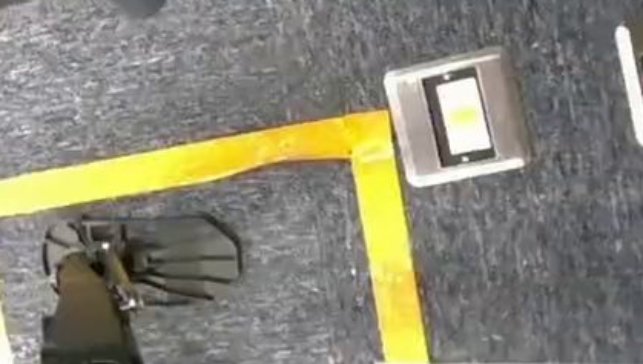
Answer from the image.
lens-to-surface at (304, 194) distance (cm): 70.6
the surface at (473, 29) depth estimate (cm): 65.5
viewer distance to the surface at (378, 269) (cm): 71.1
